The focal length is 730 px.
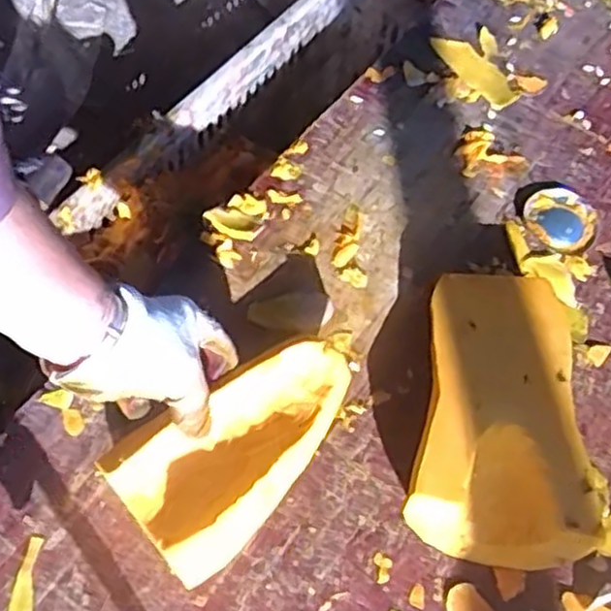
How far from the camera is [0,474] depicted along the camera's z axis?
500 millimetres

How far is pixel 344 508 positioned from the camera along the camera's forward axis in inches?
19.91

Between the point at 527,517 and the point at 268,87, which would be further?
the point at 268,87

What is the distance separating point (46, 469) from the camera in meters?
0.51

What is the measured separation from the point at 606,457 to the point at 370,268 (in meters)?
0.23

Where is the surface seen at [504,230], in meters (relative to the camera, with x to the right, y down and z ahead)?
(0.172, -0.065, 0.634)

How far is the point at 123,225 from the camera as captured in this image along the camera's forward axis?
2.429ft

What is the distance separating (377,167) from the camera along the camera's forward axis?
0.66 metres

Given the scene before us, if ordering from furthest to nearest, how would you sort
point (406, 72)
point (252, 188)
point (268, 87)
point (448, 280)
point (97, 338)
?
point (268, 87) > point (406, 72) > point (252, 188) > point (448, 280) > point (97, 338)

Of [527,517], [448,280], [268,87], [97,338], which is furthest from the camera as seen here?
[268,87]

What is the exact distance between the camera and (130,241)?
74.0 centimetres

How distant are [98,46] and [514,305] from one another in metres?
0.96

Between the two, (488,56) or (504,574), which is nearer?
(504,574)

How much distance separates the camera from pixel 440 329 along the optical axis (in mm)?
523

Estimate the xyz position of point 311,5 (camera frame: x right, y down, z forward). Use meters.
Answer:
(0.008, -0.356, 0.876)

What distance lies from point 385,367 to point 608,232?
0.24m

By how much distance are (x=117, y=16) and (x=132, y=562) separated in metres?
1.06

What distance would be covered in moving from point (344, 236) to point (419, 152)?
0.397 ft

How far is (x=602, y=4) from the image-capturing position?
2.636 feet

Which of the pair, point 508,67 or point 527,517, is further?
point 508,67

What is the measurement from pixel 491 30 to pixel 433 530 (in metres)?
0.53

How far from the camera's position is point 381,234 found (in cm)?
62.1

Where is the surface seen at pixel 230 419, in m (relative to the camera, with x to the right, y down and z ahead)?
(-0.051, 0.078, 0.496)
